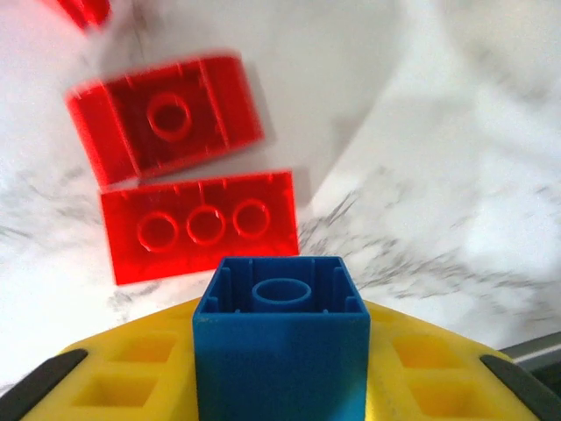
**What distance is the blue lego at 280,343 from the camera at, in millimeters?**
That's 67 mm.

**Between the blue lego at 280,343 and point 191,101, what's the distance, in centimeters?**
That's roughly 8.3 cm.

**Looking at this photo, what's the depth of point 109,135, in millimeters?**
I'd say 108 mm.

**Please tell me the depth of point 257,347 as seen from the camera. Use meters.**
I'd say 0.067 m.

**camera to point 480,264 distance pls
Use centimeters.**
Looks like 17.4 cm.

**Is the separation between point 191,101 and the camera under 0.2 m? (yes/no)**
yes

